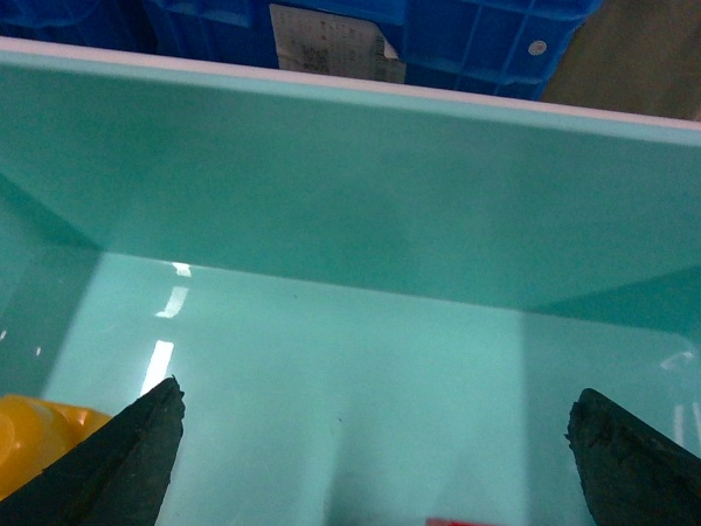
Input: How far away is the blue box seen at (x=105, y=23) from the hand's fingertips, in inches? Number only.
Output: 14.8
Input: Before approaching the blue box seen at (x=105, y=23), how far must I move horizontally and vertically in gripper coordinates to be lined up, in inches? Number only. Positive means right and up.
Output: -7.2, 2.7
